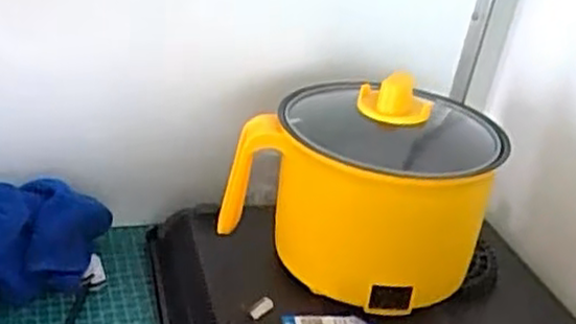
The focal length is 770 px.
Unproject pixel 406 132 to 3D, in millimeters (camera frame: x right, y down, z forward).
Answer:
(97, -25, 638)

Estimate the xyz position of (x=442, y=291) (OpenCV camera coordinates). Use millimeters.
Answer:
(120, 100, 608)

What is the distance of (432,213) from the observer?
551 millimetres

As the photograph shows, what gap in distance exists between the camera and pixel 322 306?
0.588 meters

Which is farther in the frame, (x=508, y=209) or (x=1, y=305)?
(x=508, y=209)

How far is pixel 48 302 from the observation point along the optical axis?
63.3cm

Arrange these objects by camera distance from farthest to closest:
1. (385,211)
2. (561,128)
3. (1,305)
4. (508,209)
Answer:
(508,209), (561,128), (1,305), (385,211)

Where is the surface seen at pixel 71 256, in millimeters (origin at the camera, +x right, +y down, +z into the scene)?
(-188, 82, 670)

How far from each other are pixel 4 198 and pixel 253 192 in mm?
250

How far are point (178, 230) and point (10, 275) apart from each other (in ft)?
0.510

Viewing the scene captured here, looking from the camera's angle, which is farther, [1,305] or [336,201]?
[1,305]

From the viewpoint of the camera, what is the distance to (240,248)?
64.7 cm

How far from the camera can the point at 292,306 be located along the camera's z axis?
1.931 feet

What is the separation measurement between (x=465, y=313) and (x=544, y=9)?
0.298 m

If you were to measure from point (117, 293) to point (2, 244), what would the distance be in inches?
4.14

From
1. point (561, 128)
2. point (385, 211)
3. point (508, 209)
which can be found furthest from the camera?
point (508, 209)

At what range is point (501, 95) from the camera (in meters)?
0.756

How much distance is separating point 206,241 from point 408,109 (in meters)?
0.203

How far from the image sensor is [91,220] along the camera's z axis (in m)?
0.694

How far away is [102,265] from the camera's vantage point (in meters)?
0.695

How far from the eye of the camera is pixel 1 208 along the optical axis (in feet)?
2.051

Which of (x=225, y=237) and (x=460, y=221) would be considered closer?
(x=460, y=221)

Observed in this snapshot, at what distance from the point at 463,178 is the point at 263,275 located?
0.183 meters
